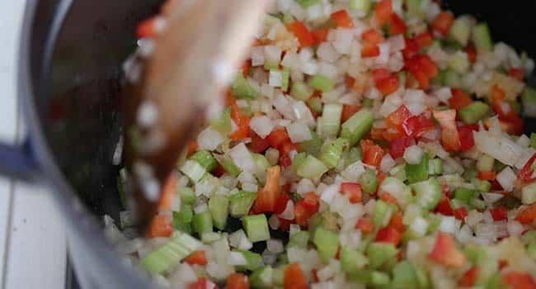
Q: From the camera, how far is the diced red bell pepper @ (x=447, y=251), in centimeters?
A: ~47.3 centimetres
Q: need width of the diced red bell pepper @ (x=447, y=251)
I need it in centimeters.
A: ~0.9 centimetres
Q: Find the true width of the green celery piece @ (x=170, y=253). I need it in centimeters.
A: ~0.9 centimetres
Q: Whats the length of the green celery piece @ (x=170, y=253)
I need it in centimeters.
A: ~2.2 centimetres
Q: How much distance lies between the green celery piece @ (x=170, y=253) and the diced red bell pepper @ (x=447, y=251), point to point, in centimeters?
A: ~10.3 centimetres
